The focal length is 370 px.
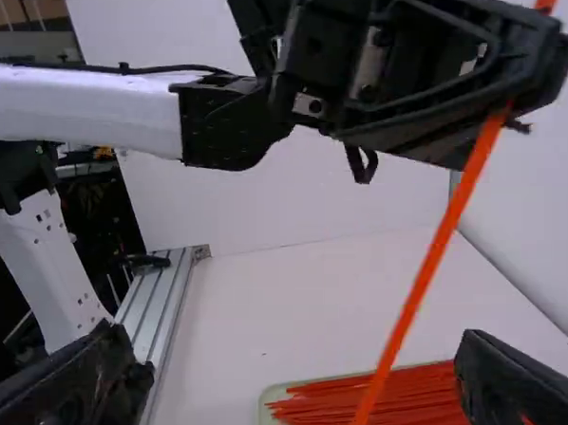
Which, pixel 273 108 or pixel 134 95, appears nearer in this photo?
pixel 273 108

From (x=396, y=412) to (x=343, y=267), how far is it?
36.9cm

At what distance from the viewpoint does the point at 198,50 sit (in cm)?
74.2

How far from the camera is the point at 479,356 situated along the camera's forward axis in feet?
0.280

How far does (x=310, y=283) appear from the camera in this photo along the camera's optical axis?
803mm

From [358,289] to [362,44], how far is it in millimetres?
665

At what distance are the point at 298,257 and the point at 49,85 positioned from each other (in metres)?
0.695

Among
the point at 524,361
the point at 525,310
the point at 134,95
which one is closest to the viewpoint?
the point at 524,361

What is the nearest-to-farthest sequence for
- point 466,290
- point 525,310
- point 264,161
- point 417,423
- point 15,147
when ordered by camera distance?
point 15,147, point 417,423, point 525,310, point 466,290, point 264,161

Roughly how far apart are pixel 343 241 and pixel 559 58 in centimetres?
86.1

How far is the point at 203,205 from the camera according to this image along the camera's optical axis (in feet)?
2.925

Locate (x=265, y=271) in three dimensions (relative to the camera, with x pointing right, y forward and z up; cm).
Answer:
(-4.3, 86.4, -13.8)

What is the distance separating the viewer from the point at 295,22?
15.8cm

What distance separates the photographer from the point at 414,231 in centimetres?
94.4

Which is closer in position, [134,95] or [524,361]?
[524,361]

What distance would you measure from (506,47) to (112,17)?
0.791 m

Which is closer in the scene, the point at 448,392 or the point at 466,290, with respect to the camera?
the point at 448,392

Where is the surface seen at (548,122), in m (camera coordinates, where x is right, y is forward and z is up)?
(0.437, 0.617, 0.148)

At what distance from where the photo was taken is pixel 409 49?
0.466 feet

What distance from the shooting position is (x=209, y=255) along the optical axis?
95.0cm

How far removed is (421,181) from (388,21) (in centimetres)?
82.3

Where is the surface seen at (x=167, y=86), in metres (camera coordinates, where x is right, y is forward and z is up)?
(-0.079, 0.252, 0.085)

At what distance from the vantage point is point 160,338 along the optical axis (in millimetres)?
655
